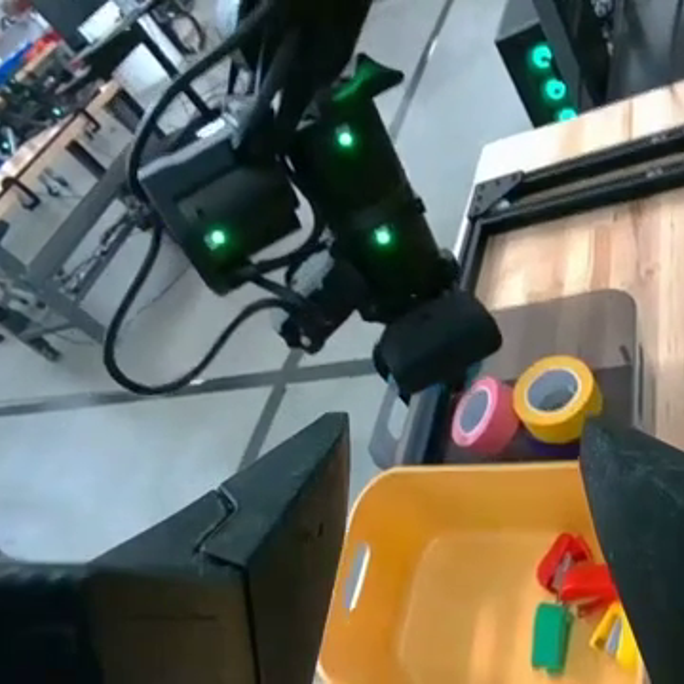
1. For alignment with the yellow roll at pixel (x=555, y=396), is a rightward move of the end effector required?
Yes.
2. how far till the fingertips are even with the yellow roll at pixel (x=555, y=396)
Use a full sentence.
Along the tool axis, the yellow roll at pixel (x=555, y=396) sits beyond the tool tip by 32.1 centimetres.
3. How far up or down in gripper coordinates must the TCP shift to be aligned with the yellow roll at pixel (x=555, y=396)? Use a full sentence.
The gripper's vertical error to the yellow roll at pixel (x=555, y=396), expressed in its own frame, is 13.4 centimetres down.
